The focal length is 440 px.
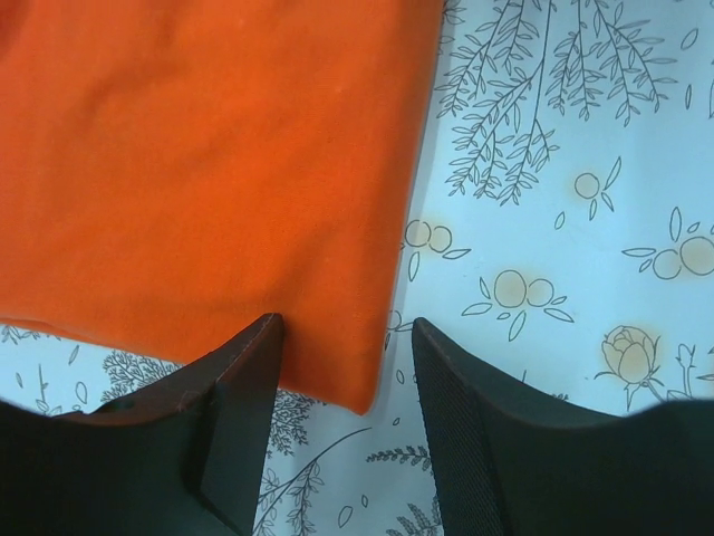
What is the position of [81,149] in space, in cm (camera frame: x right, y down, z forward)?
(-9.5, -4.4, 15.5)

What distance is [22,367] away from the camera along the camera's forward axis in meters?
0.174

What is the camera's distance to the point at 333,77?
0.144 m

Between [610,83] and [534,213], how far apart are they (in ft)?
0.164

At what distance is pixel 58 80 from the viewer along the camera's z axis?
155 mm

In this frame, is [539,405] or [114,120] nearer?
[539,405]

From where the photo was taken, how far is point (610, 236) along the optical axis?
0.145m

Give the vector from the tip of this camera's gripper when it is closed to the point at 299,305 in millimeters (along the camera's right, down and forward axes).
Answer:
(-15, -7, 2)

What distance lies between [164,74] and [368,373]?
0.125 m

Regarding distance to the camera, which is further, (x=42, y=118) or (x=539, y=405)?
(x=42, y=118)

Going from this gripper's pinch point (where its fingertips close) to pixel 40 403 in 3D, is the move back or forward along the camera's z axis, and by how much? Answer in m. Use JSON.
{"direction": "forward", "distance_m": 0.023}

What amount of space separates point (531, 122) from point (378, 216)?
0.062m

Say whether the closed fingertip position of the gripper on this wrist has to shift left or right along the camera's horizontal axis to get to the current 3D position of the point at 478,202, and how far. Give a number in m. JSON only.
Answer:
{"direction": "right", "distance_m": 0.046}

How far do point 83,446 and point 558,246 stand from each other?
0.474 feet

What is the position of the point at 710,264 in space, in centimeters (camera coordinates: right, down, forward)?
(11.8, -0.3, 14.1)

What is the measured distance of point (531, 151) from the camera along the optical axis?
148mm

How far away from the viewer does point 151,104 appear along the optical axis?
152mm

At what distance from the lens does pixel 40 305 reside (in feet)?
0.530

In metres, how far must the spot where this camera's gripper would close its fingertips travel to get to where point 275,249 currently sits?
0.035

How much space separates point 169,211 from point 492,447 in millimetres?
132

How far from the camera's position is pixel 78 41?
15.3 centimetres

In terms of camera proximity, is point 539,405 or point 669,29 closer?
point 539,405

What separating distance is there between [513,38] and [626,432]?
14.9cm

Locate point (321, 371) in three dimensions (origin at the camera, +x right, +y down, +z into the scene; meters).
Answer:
(-0.009, 0.035, 0.153)

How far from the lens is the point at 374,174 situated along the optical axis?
14.6cm
